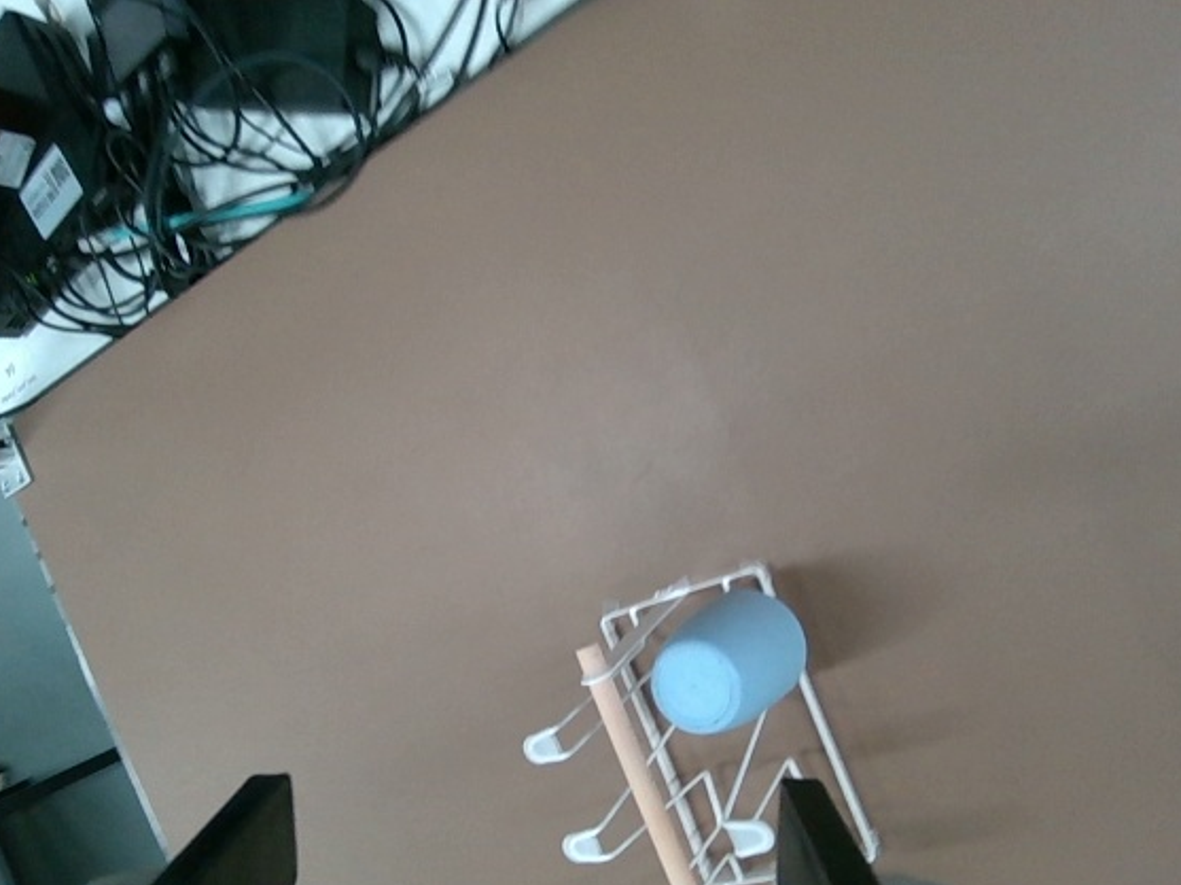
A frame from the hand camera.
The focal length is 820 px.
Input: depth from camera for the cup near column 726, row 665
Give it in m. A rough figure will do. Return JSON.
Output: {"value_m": 0.44}
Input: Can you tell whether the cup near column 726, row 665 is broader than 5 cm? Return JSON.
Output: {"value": true}
